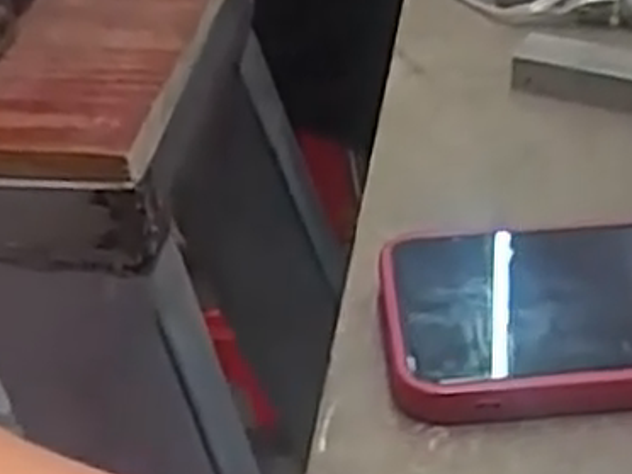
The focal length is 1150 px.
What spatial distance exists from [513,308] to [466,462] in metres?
0.054

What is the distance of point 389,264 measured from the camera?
372 millimetres

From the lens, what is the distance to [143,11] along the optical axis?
2.172ft

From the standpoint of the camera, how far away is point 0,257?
1.885 ft

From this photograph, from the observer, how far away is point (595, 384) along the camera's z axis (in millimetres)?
318

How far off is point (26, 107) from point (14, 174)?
4.6cm

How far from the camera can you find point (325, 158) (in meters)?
1.050

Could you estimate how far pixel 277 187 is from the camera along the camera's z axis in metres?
0.835

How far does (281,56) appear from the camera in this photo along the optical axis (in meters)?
0.916

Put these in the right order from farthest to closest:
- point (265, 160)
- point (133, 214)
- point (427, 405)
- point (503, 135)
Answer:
point (265, 160) > point (133, 214) > point (503, 135) > point (427, 405)

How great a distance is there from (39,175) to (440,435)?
0.287 metres

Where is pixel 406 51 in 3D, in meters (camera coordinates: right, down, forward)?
(0.042, -0.085, 0.529)

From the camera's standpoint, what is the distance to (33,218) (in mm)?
558

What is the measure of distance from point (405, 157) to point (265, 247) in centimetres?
44.8

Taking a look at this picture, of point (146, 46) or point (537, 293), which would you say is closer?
point (537, 293)

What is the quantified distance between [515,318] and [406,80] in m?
0.190

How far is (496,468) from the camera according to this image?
1.022ft

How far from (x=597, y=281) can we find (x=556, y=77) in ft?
0.495

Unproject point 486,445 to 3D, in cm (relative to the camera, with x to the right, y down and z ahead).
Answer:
(4.7, 5.8, 31.6)

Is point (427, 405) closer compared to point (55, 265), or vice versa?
point (427, 405)

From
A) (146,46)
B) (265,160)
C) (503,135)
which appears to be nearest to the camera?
(503,135)

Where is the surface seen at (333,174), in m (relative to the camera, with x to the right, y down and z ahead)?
(0.017, -0.057, 1.054)

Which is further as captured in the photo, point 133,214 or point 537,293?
point 133,214
